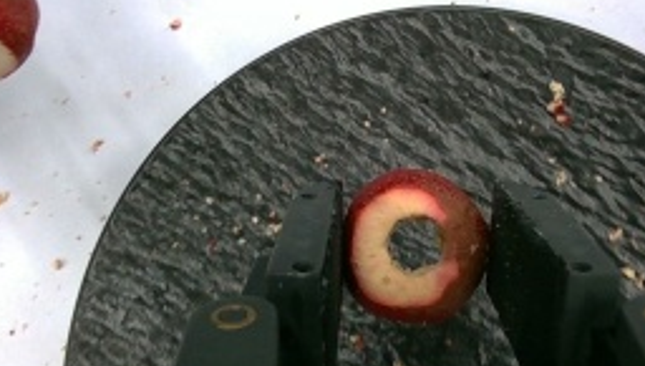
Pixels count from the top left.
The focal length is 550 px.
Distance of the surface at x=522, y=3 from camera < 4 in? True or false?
false
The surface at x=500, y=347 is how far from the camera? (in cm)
15.2 cm
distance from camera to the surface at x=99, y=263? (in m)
0.171 m
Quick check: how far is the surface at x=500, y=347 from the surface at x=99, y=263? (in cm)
12.1 cm
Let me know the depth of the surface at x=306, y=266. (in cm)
7.3 cm
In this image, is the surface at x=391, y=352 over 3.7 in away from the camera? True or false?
true
